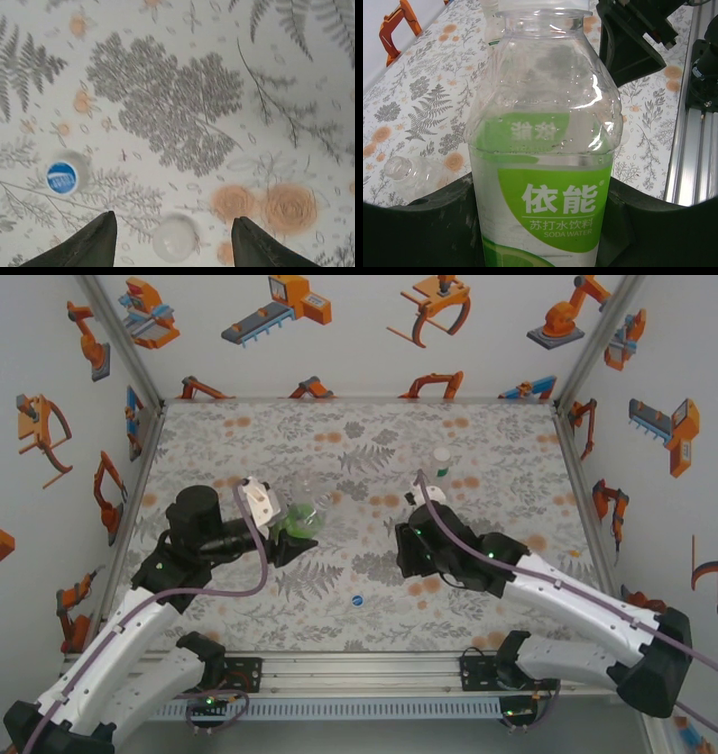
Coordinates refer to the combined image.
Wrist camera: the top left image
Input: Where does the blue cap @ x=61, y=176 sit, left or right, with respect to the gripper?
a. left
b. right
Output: a.
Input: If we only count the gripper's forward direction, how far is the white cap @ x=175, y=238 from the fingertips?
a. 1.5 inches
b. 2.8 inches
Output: b.
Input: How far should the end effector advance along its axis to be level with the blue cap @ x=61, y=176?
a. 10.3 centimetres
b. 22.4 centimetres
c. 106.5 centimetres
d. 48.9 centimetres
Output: a.
